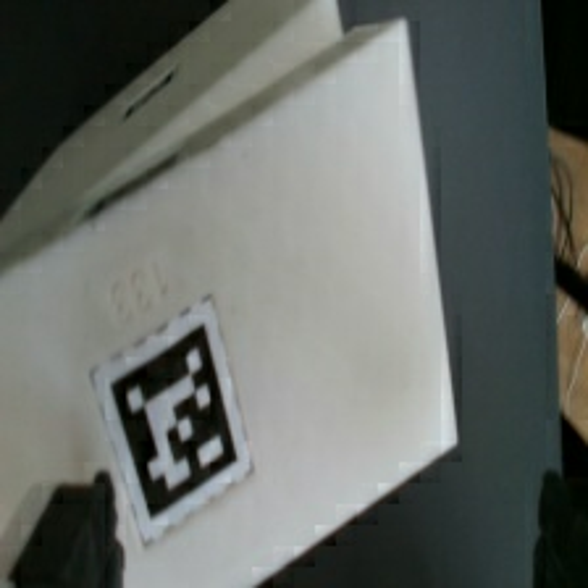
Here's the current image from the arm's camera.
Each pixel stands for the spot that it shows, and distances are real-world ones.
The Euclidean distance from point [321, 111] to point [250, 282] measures 0.9 inches.
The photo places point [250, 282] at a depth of 3.4 inches.
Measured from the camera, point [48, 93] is 8.6 inches away.
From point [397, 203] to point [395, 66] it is 0.6 inches.
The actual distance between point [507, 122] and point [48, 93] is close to 11.1 inches.
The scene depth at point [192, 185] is 3.1 inches.
